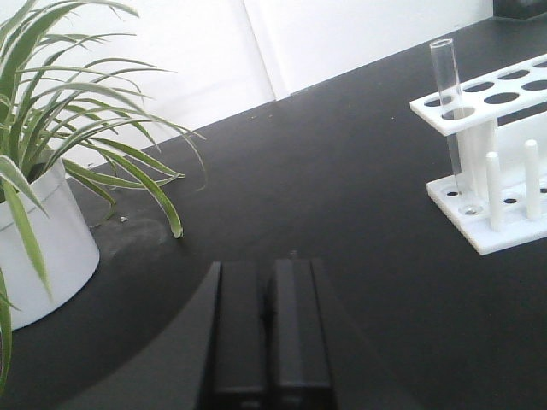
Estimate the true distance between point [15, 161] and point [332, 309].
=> 15.9 inches
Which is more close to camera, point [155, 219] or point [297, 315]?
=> point [297, 315]
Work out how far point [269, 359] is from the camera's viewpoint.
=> 3.2 inches
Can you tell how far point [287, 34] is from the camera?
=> 30.6 inches
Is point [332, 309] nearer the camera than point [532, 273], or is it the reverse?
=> point [332, 309]
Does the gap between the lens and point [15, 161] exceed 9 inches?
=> yes
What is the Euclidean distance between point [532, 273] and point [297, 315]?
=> 10.7 inches
